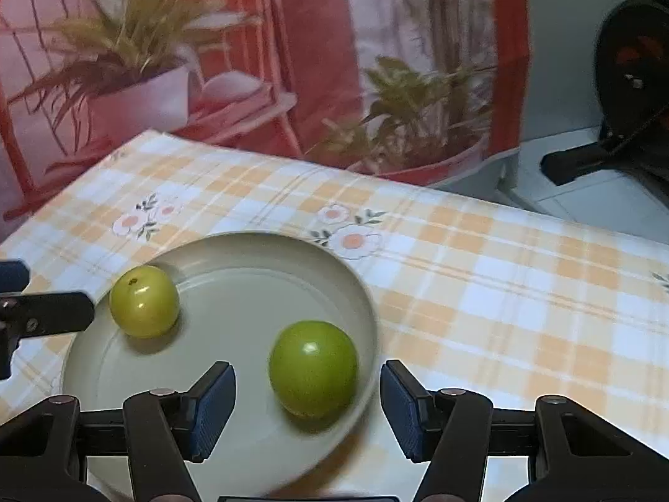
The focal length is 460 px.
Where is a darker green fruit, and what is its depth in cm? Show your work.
Pixel: (312, 367)
Edge pixels: (307, 422), (318, 320)
Span in pixels = √((318 - 307)² + (422 - 320)²) = 103 px
Real span ≈ 5.3 cm
Depth = focal length × real span / span in pixels = 460 × 5.3 / 103 = 23.7 cm
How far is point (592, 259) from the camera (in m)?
0.293
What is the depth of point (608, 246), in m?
0.300
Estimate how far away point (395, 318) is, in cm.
28.8
